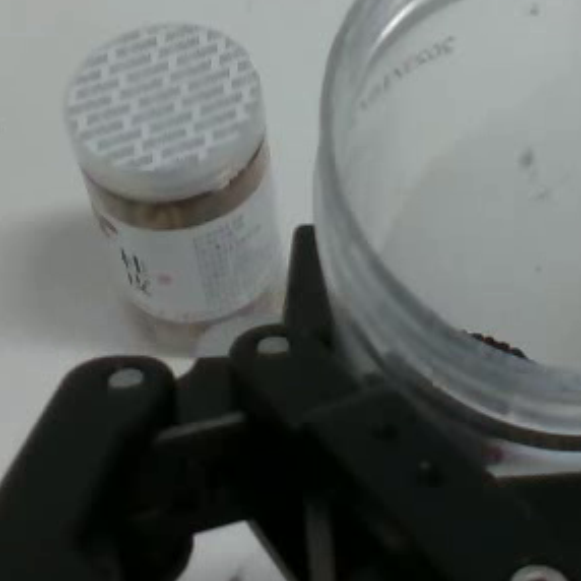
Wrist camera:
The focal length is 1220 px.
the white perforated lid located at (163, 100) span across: 6.2 cm
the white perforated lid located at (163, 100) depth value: 39.2 cm
